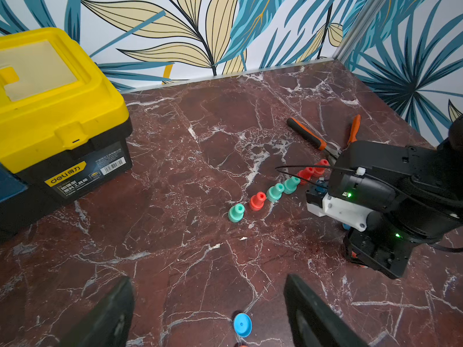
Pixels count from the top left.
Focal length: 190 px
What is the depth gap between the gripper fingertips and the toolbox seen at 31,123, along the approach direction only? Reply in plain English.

14.5 cm.

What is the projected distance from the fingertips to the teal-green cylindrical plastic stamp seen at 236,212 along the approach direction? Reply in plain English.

20.9 cm more.

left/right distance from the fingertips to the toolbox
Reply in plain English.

From here, 19.0 cm to the left.

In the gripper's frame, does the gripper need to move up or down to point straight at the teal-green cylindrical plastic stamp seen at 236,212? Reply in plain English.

To aim directly at the teal-green cylindrical plastic stamp seen at 236,212, the end effector must shift, in its own frame, down.

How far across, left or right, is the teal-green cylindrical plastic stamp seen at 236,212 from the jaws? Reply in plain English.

Roughly 4.6 cm to the right for the teal-green cylindrical plastic stamp seen at 236,212.

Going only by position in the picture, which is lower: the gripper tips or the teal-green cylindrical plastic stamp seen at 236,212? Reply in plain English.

In the picture, the gripper tips appear lower than the teal-green cylindrical plastic stamp seen at 236,212.

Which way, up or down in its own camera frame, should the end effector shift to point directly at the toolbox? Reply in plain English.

That's a move up.

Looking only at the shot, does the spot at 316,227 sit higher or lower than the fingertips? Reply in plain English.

The spot at 316,227 is higher in the shot.

